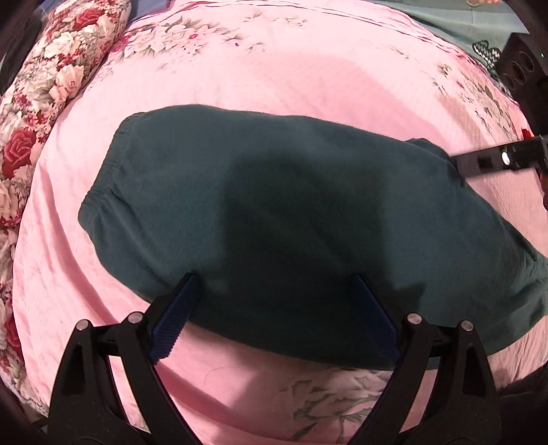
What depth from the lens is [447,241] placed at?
0.386 ft

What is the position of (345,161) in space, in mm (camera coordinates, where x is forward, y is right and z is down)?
(122, 44, -35)

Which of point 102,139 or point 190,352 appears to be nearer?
point 190,352

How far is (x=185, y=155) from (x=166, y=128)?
2.9 cm

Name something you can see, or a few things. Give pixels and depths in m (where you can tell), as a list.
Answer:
- pink bedsheet (274, 75): 0.177 m
- black box (523, 71)
- red-and-white floral pillow (41, 88)

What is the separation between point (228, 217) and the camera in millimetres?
114

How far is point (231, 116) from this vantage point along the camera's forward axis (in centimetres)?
12.7

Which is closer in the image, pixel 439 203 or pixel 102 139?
pixel 439 203

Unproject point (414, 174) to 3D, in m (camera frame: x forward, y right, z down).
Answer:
(0.126, 0.102, -0.032)

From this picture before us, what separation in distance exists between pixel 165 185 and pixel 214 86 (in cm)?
12.3

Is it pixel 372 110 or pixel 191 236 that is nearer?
pixel 191 236

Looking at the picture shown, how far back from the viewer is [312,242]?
0.112 meters

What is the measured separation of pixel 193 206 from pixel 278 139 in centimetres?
6.4

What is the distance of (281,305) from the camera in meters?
0.105

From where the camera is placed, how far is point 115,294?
0.369 ft

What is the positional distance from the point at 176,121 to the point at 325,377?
0.626ft

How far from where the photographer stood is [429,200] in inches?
4.84

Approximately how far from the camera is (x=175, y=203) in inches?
4.51
